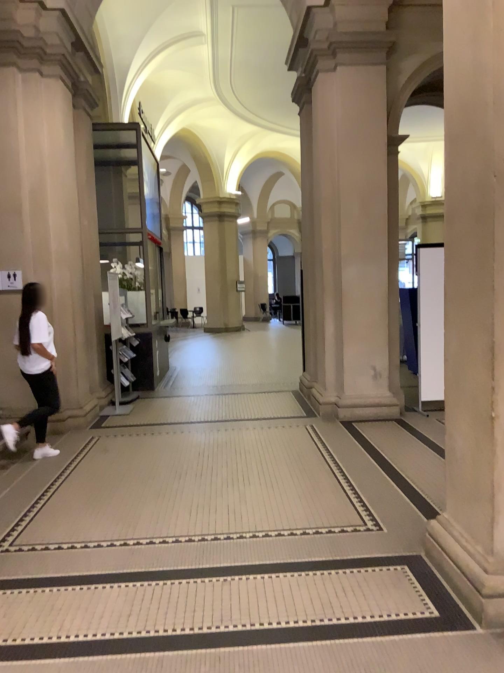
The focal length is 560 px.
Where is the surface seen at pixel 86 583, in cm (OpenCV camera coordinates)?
(-89, 133, 298)

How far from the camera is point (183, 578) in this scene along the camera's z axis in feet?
9.88

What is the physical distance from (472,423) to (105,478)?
3.04 meters

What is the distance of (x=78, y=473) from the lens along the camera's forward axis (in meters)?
4.72

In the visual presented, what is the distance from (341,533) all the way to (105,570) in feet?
4.67

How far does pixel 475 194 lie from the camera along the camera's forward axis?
2.59 m

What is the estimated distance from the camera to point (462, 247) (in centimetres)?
269

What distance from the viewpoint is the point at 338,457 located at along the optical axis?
4895mm

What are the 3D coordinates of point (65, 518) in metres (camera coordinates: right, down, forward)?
(-1.29, 1.26, 3.85)

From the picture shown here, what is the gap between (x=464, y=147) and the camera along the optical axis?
2.57m

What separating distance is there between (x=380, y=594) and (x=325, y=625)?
0.39 m

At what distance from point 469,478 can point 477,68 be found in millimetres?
1889

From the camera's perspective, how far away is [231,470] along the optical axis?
15.4ft

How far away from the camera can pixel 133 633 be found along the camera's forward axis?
2529 millimetres

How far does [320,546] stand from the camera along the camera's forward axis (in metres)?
3.31

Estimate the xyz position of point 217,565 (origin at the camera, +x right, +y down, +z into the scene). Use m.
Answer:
(-0.20, 1.29, 3.13)

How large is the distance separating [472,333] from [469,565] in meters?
1.10
